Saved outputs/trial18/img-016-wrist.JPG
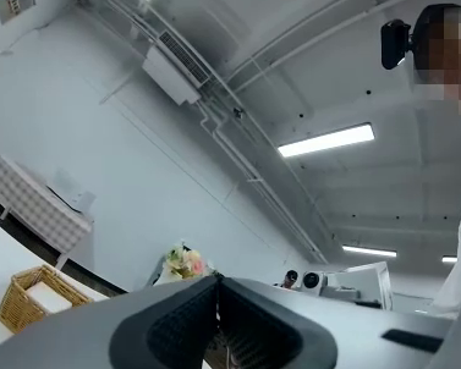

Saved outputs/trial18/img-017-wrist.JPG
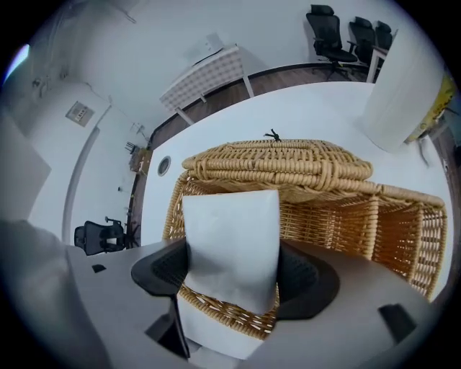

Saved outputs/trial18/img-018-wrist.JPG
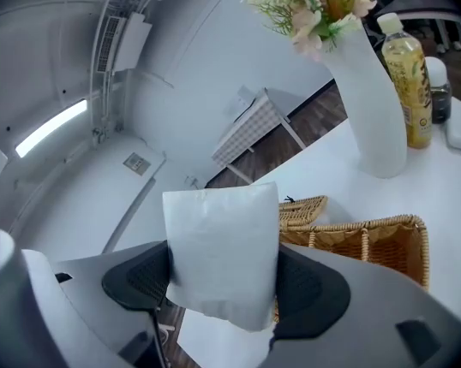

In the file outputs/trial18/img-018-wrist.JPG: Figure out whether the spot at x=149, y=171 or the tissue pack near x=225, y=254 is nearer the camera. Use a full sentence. Between the tissue pack near x=225, y=254 and the spot at x=149, y=171, the one more in the foreground is the tissue pack near x=225, y=254.
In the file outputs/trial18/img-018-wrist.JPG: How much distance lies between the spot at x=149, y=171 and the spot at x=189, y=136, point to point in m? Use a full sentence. Going straight from the spot at x=149, y=171 to the spot at x=189, y=136 covers 1.28 metres.
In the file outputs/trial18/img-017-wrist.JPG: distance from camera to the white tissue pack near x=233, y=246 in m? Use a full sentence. From where the picture was taken, the white tissue pack near x=233, y=246 is about 0.07 metres away.
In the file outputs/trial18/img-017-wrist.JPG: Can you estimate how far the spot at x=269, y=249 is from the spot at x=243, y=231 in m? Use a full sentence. Going straight from the spot at x=243, y=231 to the spot at x=269, y=249 covers 0.02 metres.
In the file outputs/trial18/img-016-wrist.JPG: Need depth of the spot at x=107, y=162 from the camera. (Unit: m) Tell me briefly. The depth at the spot at x=107, y=162 is 2.17 metres.
